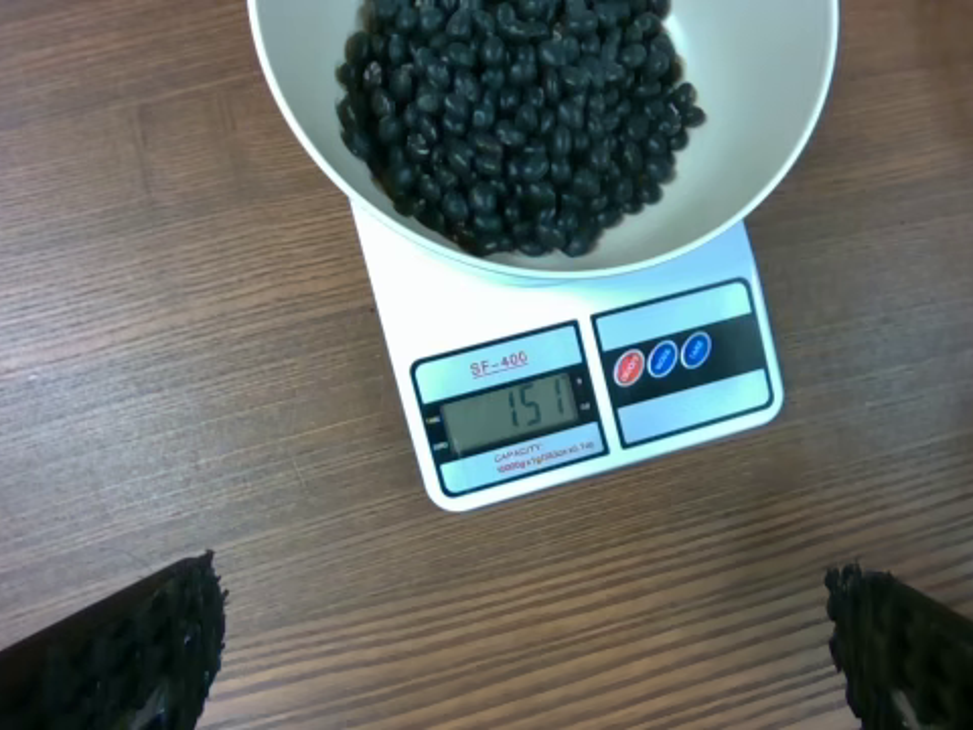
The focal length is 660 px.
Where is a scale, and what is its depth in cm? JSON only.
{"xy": [570, 378], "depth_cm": 26.2}
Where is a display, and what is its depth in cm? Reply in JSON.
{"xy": [515, 412], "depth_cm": 26.0}
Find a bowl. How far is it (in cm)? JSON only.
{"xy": [755, 43], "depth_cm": 22.5}
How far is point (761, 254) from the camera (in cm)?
29.5
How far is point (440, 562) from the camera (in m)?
0.27
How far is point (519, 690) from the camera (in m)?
0.27
